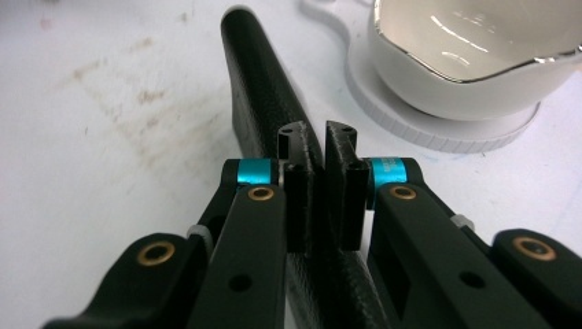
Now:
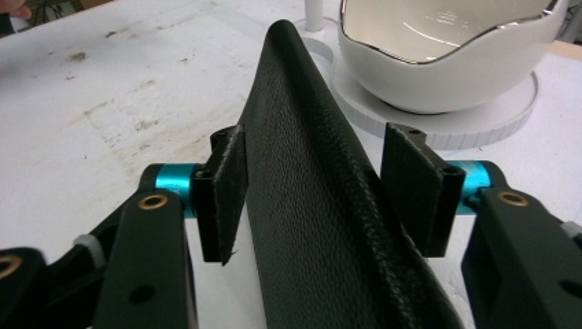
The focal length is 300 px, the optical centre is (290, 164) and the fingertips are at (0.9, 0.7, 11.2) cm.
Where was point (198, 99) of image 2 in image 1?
[205, 69]
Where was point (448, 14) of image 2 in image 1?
[476, 14]
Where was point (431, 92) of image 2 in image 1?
[453, 103]
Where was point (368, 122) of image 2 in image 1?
[384, 117]
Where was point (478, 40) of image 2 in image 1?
[515, 71]
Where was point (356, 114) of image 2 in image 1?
[373, 108]
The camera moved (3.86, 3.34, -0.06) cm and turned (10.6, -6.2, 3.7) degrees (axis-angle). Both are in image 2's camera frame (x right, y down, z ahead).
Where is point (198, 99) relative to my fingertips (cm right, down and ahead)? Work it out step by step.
Match in image 1: (205, 69)
Lens distortion: small
Without the rotation = (205, 69) rotated by (-10.6, 6.2, -3.7) degrees = (238, 133)
Shift in x = 238 - 198 = 40 px
Pixels from centre = 238 - 290 = -52 px
Depth = (focal length * move right - pixels from centre * move ahead) / shift = (300 * 3.86 - (-52) * (-0.06)) / 40 = (1158 - 3.12) / 40 = 1154.88 / 40 = 28.9 cm
Right of the camera = (x - centre x) * depth / focal length = (198 - 290) * 28.9 / 300 = -8.9 cm
Down from the camera = (y - centre y) * depth / focal length = (99 - 164) * 28.9 / 300 = -6.3 cm
Offset = (right, down, depth) - fingertips = (-8.9, -6.3, 28.9) - (0.9, 0.7, 11.2) = (-9.8, -7.0, 17.7) cm
Is that point where the fingertips would close? no
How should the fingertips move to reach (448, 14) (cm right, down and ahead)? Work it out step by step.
Match in image 1: (476, 14)
Lens distortion: small
Without the rotation = (476, 14) rotated by (-10.6, 6.2, -3.7) degrees = (499, 58)
Shift in x = 499 - 448 = 51 px
Pixels from centre = 499 - 290 = 209 px
Depth = (focal length * move right - pixels from centre * move ahead) / shift = (300 * 3.86 - 209 * (-0.06)) / 51 = (1158 - (-12.54)) / 51 = 1170.54 / 51 = 23.0 cm
Right of the camera ~ 12.3 cm
Down from the camera ~ -11.7 cm
Offset = (right, down, depth) - fingertips = (12.3, -11.7, 23.0) - (0.9, 0.7, 11.2) = (11.4, -12.4, 11.8) cm
Is that point where the fingertips would close? no
